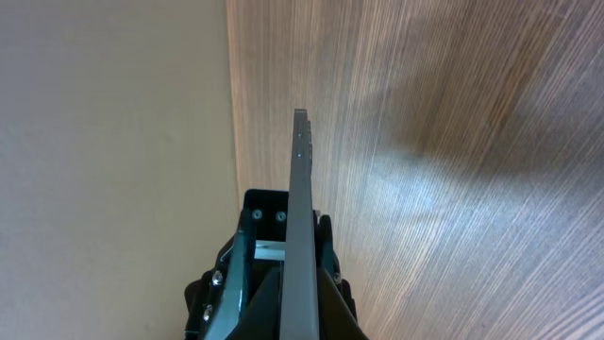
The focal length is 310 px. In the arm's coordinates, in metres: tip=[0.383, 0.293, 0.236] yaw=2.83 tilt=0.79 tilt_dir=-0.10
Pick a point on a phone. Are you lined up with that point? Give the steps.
Phone: pixel (301, 217)
Where the gripper would land if lowered straight down: (516, 93)
Offset right in the picture ≈ -0.010 m
Offset up in the picture ≈ 0.014 m (as if seen from straight overhead; perspective puts the point's pixel below the landing spot)
Picture right, in the arm's axes = (cos(yaw), sin(yaw)) = (cos(2.83), sin(2.83)) = (-0.952, 0.307)
Picture up, in the arm's axes = (-sin(yaw), cos(yaw)) = (-0.307, -0.952)
Move = offset right × picture right + offset up × picture up = -0.010 × (-0.952, 0.307) + 0.014 × (-0.307, -0.952) = (0.005, -0.016) m
Target = tip + move = (0.383, 0.293) + (0.005, -0.016) = (0.388, 0.277) m
Distance to move = √(0.005² + (-0.016)²) = 0.017 m
Lined up (within 0.02 m)? 0.017 < 0.02, so yes
